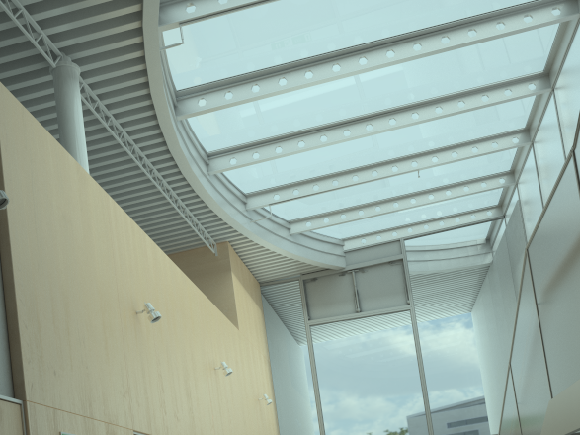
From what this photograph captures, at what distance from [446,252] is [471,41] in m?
6.85

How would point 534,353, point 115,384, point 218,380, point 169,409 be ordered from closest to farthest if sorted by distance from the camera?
point 534,353
point 115,384
point 169,409
point 218,380

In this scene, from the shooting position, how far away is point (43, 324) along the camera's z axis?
217 inches

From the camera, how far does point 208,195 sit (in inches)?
445

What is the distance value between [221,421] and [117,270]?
368 centimetres

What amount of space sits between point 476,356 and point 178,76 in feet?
27.2

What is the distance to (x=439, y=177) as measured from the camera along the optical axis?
14.1m

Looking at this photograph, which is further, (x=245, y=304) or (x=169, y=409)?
(x=245, y=304)

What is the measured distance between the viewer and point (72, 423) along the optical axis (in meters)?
5.57

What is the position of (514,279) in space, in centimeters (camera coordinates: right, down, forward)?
(411, 111, 1545)

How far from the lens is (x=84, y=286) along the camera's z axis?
6.44 metres

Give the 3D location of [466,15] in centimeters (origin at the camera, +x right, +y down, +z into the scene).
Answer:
(187, -206, 956)

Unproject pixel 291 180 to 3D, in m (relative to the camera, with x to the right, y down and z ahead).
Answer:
(0.03, -0.50, 12.92)

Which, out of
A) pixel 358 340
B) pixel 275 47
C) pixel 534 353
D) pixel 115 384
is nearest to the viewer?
pixel 534 353

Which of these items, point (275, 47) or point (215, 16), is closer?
point (215, 16)

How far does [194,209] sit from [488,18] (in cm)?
455

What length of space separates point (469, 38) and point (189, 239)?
5.27 meters

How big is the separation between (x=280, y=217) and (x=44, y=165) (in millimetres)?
8321

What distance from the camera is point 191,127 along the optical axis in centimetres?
1066

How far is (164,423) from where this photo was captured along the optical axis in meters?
7.76

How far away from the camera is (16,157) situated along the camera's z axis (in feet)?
18.8

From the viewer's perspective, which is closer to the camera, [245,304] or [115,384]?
[115,384]

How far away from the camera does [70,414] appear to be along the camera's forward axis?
557 centimetres
